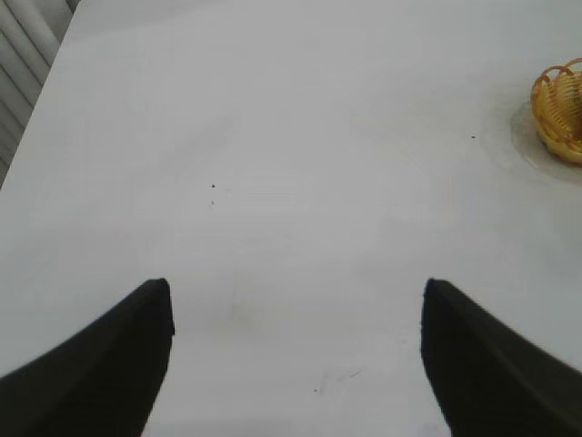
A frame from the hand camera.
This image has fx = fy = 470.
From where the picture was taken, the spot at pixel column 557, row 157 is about 43.8 centimeters away.
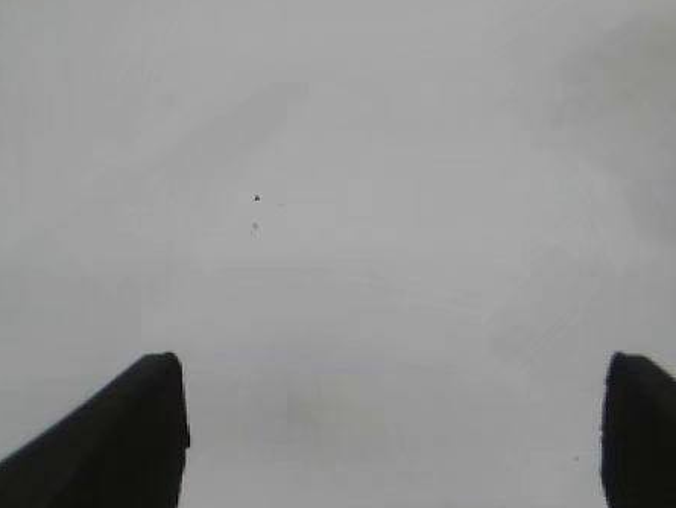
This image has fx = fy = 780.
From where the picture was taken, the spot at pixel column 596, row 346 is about 37.1 centimeters away.
